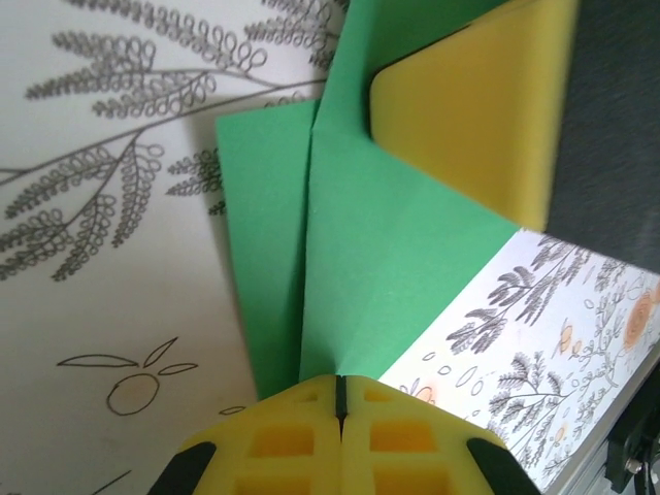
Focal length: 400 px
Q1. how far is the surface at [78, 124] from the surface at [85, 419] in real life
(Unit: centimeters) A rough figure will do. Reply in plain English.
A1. Just about 5 centimeters.

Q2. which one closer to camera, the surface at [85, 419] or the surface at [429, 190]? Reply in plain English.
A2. Going with the surface at [85, 419].

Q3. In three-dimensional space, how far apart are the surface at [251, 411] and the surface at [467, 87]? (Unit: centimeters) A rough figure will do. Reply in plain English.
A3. Around 7 centimeters, point to point.

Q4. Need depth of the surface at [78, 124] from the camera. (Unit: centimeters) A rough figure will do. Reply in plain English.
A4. It's 6 centimeters away.

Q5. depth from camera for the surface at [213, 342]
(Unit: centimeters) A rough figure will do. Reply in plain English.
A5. Around 8 centimeters.

